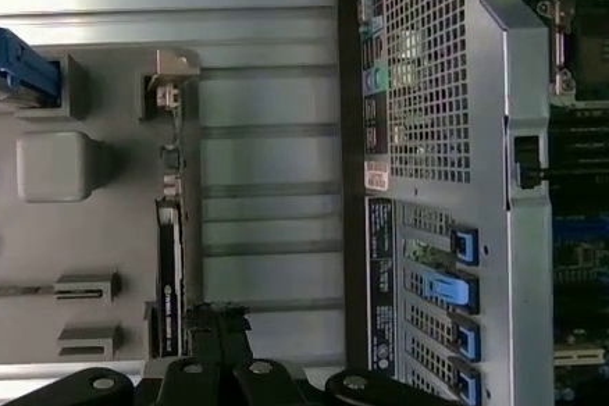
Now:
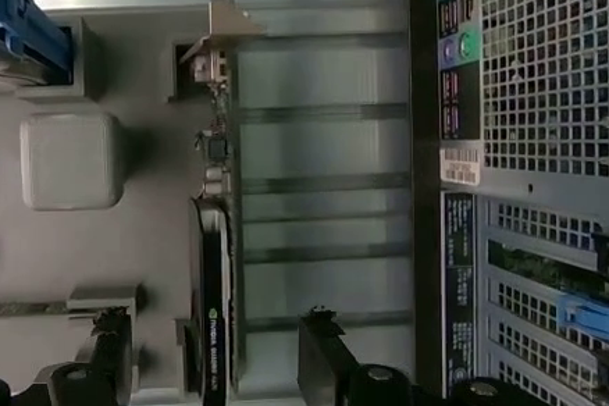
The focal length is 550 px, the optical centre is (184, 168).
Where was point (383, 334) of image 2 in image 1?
[320, 317]
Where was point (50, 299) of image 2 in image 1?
[41, 283]
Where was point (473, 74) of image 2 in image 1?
[383, 101]
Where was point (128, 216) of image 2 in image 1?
[105, 215]
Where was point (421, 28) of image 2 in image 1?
[347, 63]
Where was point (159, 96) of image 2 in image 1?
[132, 117]
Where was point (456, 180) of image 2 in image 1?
[374, 186]
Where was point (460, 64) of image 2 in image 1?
[376, 92]
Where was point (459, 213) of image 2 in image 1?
[380, 215]
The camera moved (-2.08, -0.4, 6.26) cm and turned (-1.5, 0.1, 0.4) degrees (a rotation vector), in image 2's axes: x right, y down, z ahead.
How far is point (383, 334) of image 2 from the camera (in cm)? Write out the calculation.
Same point in image 1: (320, 317)
Lens distortion: small
Corrected for the turn = (320, 317) rotated by (1.5, -0.1, -0.4) degrees = (319, 301)
Shift in x = 319 - 383 = -64 px
Pixels from centre = 319 - 184 = 135 px
Depth = (focal length * move right - pixels from centre * move ahead) / shift = (550 * (-2.08) - 135 * 6.26) / (-64) = (-1144 - 845.1) / (-64) = -1989.1 / (-64) = 31.1 cm
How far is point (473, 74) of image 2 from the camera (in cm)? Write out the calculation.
Same point in image 1: (383, 101)
Lens distortion: small
Corrected for the turn = (383, 101) rotated by (1.5, -0.1, -0.4) degrees = (382, 85)
Shift in x = 382 - 473 = -91 px
Pixels from centre = 382 - 184 = 198 px
Depth = (focal length * move right - pixels from centre * move ahead) / shift = (550 * (-2.08) - 198 * 6.26) / (-91) = (-1144 - 1239.48) / (-91) = -2383.48 / (-91) = 26.2 cm
